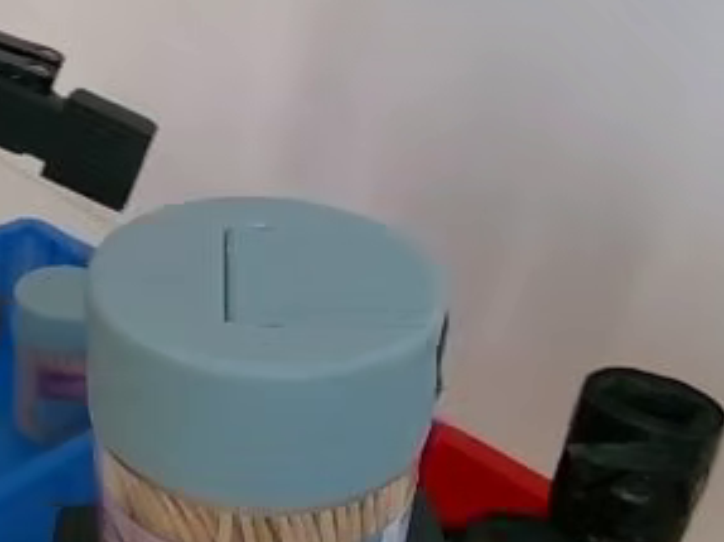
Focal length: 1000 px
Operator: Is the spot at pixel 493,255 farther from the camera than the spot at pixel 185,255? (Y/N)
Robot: Y.
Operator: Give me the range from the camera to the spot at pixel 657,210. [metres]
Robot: 0.483 m.
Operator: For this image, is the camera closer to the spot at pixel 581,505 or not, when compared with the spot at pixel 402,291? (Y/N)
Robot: N.
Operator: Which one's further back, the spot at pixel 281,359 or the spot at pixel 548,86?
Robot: The spot at pixel 548,86.
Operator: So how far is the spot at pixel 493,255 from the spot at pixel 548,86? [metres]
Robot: 0.097 m.
